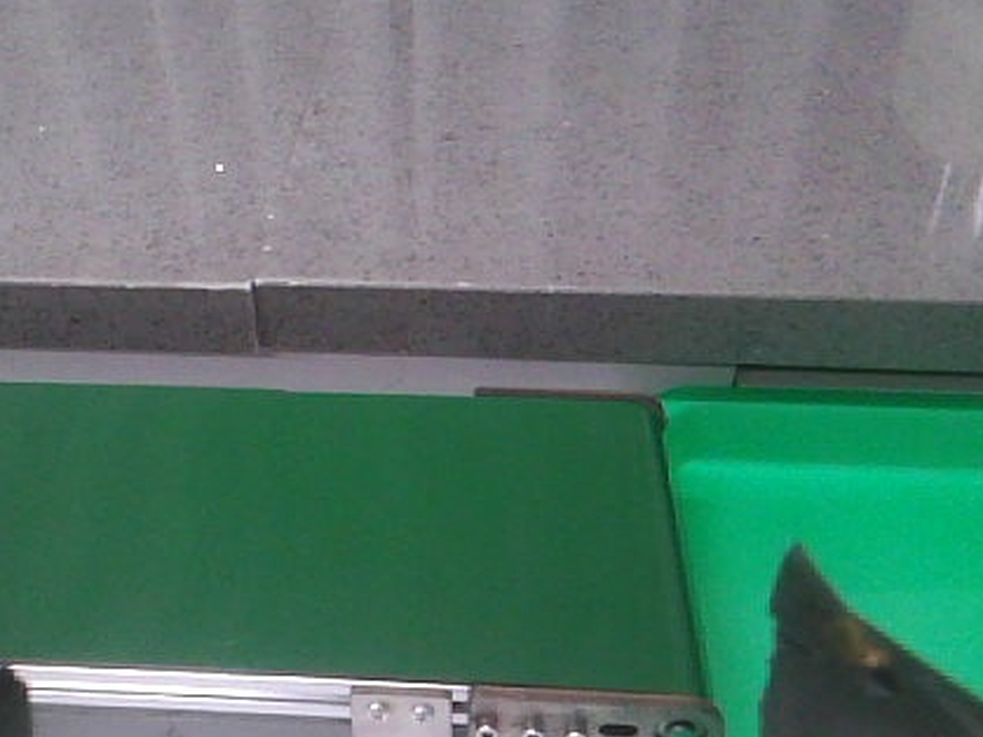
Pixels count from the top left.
Is the green conveyor belt @ <137, 524> less than 400 mm from the gripper's fingertips? Write 1 for yes and 0 for no. 1
